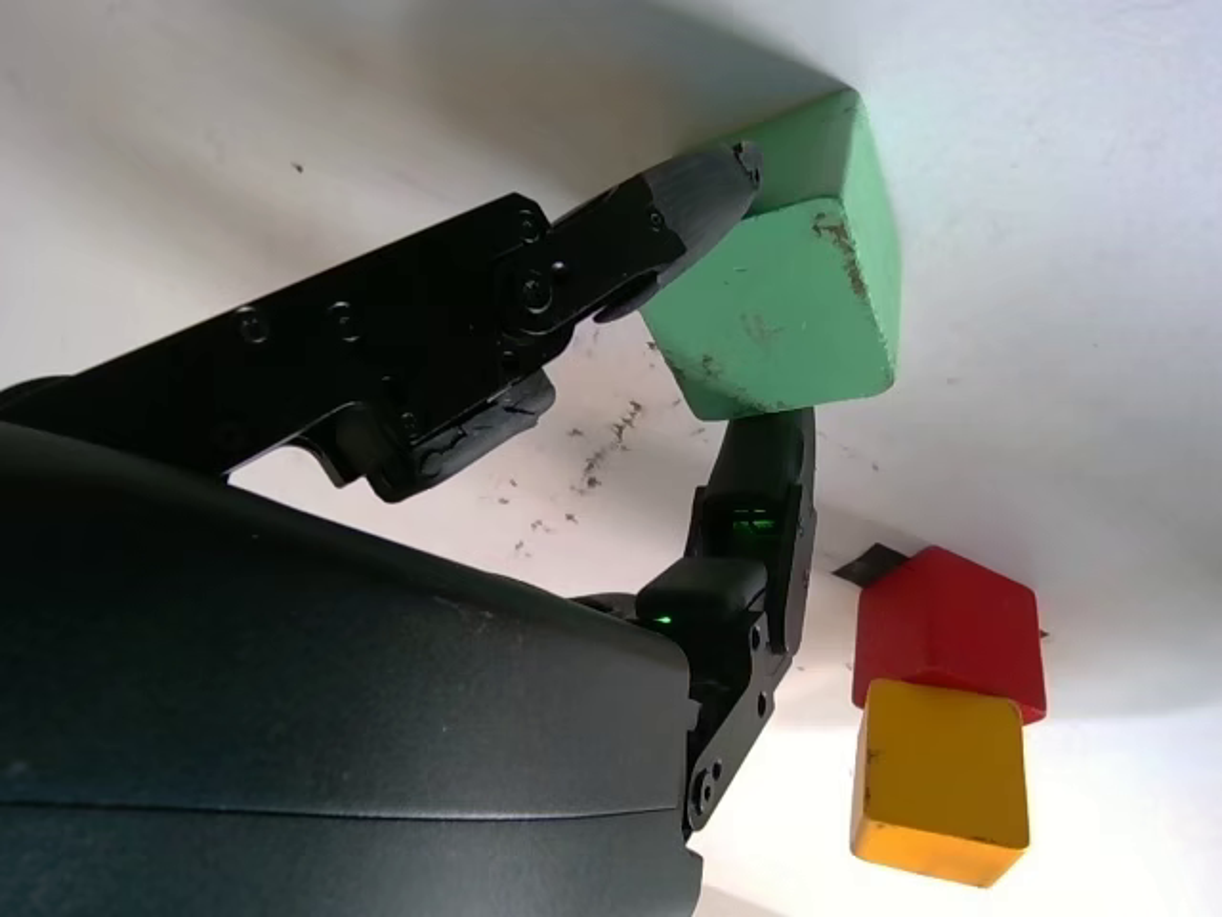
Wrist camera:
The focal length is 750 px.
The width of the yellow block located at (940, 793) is 5 cm.
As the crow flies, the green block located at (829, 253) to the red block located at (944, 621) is 17 cm.
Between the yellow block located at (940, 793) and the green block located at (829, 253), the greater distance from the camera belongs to the yellow block.
